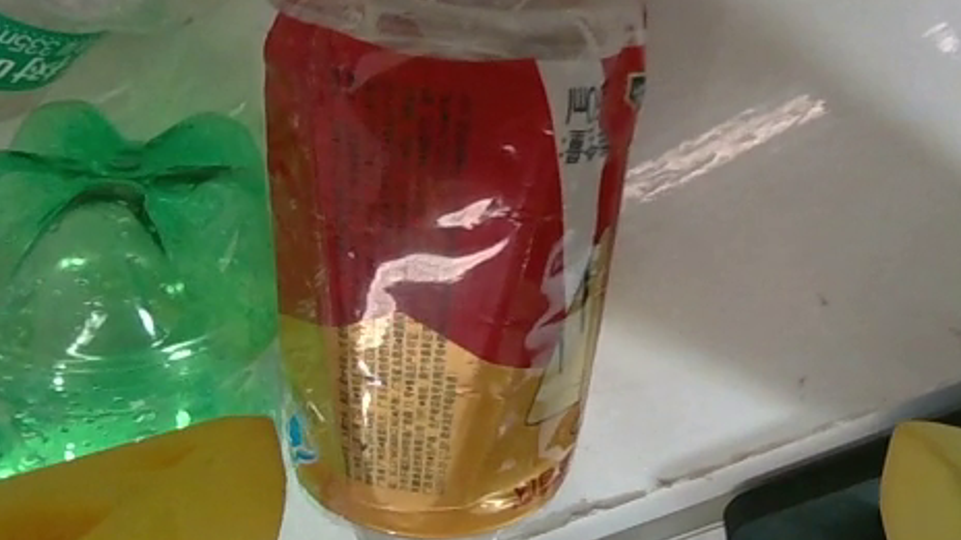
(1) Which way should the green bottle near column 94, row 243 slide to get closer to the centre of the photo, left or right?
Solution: right
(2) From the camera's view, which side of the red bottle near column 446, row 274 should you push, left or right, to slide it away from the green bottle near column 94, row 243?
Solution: left
